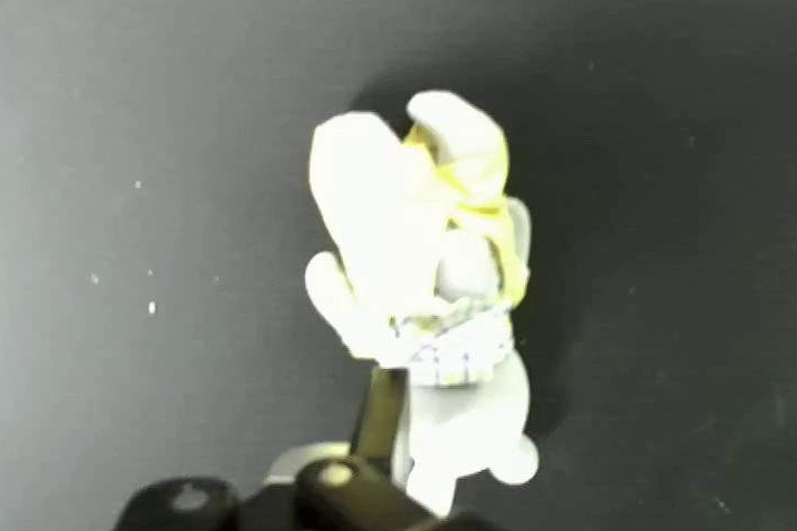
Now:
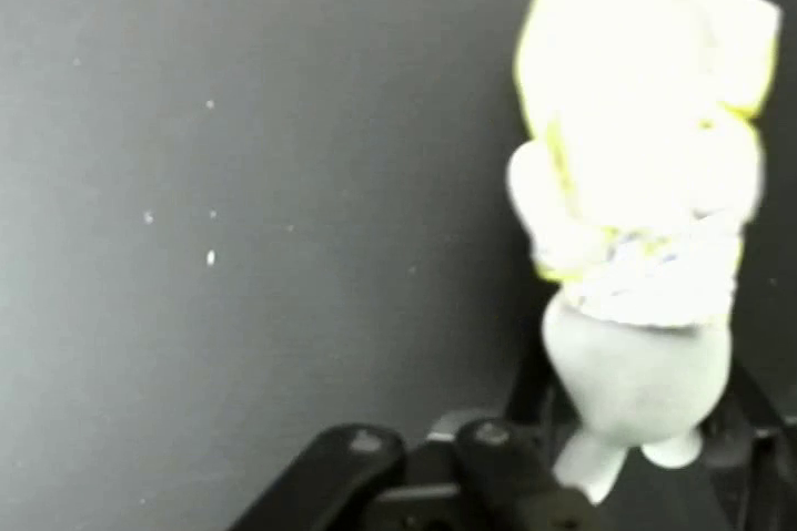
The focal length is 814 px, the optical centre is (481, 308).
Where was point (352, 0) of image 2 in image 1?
[249, 92]
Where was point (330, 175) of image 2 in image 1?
[246, 234]
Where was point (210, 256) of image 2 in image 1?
[151, 307]
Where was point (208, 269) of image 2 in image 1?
[150, 318]
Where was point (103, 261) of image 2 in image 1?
[60, 317]
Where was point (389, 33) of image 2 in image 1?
[283, 116]
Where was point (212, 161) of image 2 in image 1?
[144, 230]
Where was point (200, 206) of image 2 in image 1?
[138, 267]
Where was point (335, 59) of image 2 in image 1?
[240, 140]
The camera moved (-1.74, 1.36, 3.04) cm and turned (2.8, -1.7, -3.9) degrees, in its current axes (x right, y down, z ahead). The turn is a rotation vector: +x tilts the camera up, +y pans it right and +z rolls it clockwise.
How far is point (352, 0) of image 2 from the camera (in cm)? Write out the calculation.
Match in image 1: (249, 92)
Lens distortion: small
Without the rotation = (249, 92) rotated by (-2.8, 1.7, 3.9) degrees = (291, 121)
Parallax in y = 121 − 0 = 121 px
Pixels from centre = 121 − 308 = -187 px
Depth = (focal length × move down − pixels from centre × move ahead) / parallax = (814 × 1.36 − (-187) × 3.04) / 121 = (1107.04 − (-568.48)) / 121 = 1675.52 / 121 = 13.8 cm
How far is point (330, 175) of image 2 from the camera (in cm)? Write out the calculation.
Match in image 1: (246, 234)
Lens distortion: small
Without the rotation = (246, 234) rotated by (-2.8, 1.7, 3.9) degrees = (277, 260)
Parallax in y = 260 − 175 = 85 px
Pixels from centre = 260 − 308 = -48 px
Depth = (focal length × move down − pixels from centre × move ahead) / parallax = (814 × 1.36 − (-48) × 3.04) / 85 = (1107.04 − (-145.92)) / 85 = 1252.96 / 85 = 14.7 cm
